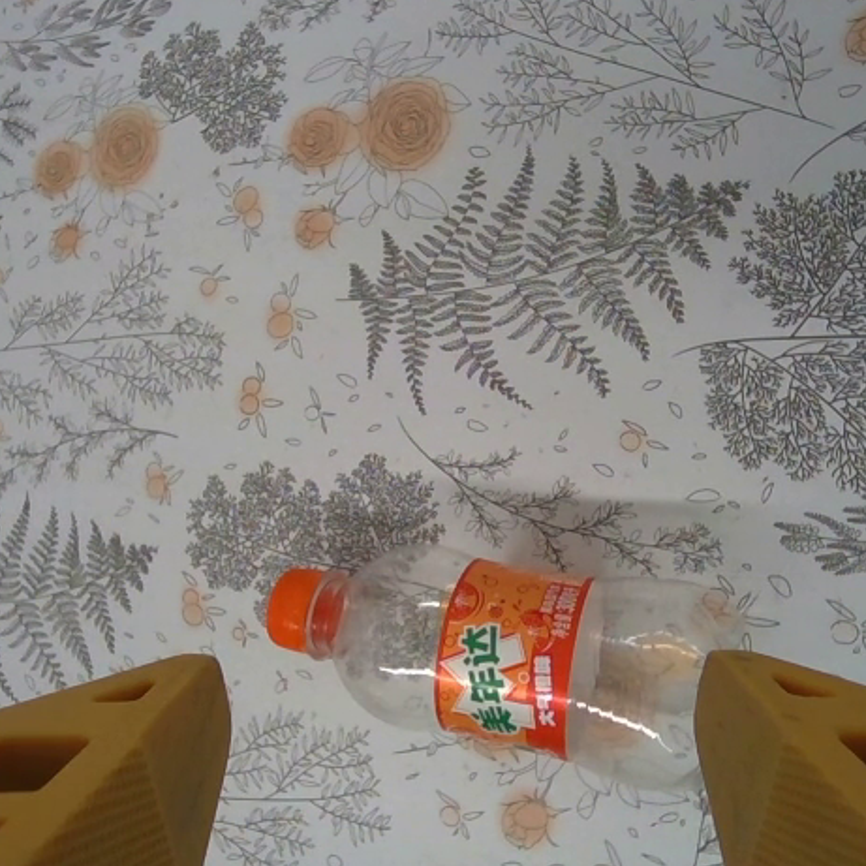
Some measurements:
Q: Panning a tight window horizontally from the cap near (x=292, y=600) toward the orange-capped bottle near (x=572, y=667): is that a pan to the left or right?
A: right
Q: Which side of the image centre has room free of the orange-capped bottle near (x=572, y=667), left or right?
A: left
